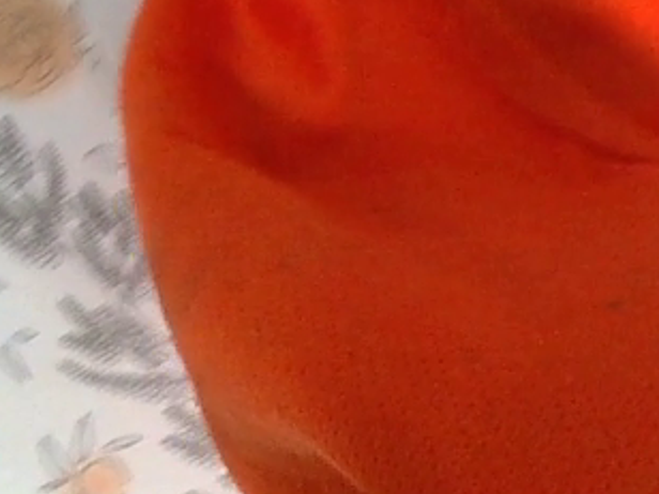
please estimate depth for the spot at pixel (67, 157)
(in centimetres) Use a full sentence. The estimated depth of the spot at pixel (67, 157) from the camera is 20.4 cm.
Estimate the distance that separates the spot at pixel (60, 439) and the spot at pixel (364, 20). (in centimetres) Use a full sentence. The distance of the spot at pixel (60, 439) from the spot at pixel (364, 20) is about 12.1 cm.
what depth is the spot at pixel (144, 236) at
(in centimetres) Use a full sentence. The estimated depth of the spot at pixel (144, 236) from the camera is 18.5 cm.
The spot at pixel (298, 63) is less than 50 cm from camera, true? yes
Straight-line distance, the spot at pixel (125, 300) to the spot at pixel (67, 157) (centimetres)? Use a full sentence. The Euclidean distance from the spot at pixel (125, 300) to the spot at pixel (67, 157) measures 3.6 cm.
